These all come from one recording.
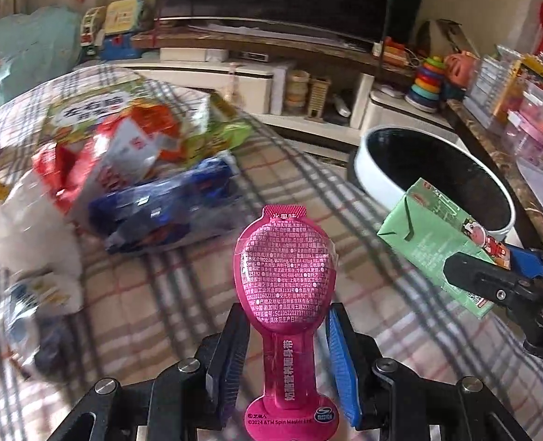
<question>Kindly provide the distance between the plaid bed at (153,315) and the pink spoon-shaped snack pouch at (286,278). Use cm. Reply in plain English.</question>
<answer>The plaid bed at (153,315) and the pink spoon-shaped snack pouch at (286,278) are 13.3 centimeters apart.</answer>
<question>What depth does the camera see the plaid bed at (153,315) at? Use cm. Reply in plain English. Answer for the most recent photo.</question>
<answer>From the lens, the plaid bed at (153,315) is about 18.5 centimeters away.</answer>
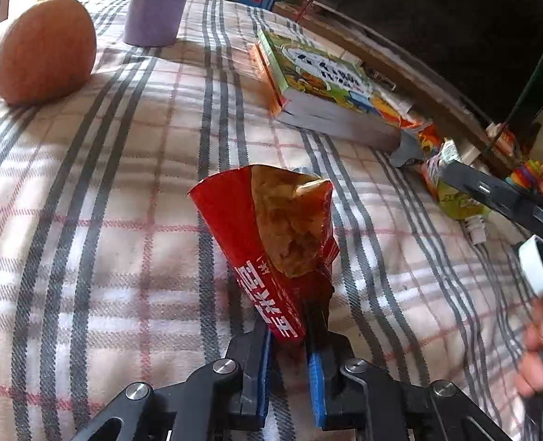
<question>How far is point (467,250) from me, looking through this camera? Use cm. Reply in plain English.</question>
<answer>Point (467,250) lies at roughly 21.7 centimeters from the camera.</answer>
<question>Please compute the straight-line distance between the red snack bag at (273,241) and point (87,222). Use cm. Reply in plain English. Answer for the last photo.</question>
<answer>In the real scene, the red snack bag at (273,241) and point (87,222) are separated by 9.1 centimeters, point to point.</answer>
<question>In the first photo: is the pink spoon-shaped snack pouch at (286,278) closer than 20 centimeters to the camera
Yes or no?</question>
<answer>yes</answer>
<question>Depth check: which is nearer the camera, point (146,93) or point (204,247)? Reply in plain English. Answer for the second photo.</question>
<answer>Out of point (146,93) and point (204,247), closest to the camera is point (204,247).</answer>
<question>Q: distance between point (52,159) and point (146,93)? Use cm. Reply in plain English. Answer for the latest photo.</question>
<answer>The estimated distance from point (146,93) to point (52,159) is 9.4 centimeters.</answer>
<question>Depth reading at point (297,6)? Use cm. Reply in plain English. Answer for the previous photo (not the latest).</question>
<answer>The z-distance from the camera to point (297,6) is 103.6 centimeters.</answer>
